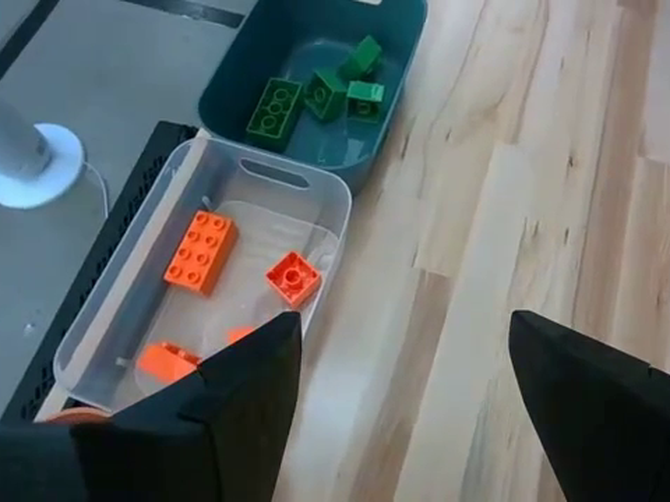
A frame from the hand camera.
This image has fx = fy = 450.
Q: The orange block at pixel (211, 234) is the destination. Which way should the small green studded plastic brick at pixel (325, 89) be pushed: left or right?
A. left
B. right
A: A. left
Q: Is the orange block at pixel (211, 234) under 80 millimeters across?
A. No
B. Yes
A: B. Yes
